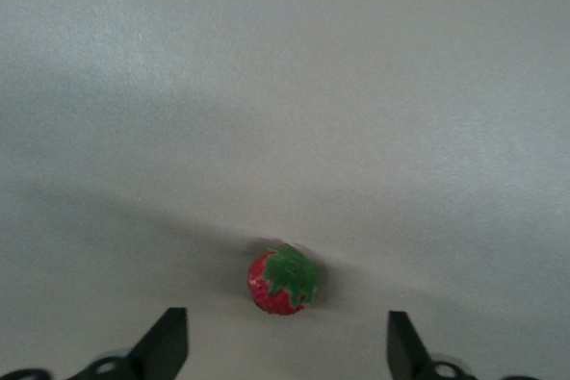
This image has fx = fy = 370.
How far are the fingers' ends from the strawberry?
26 millimeters
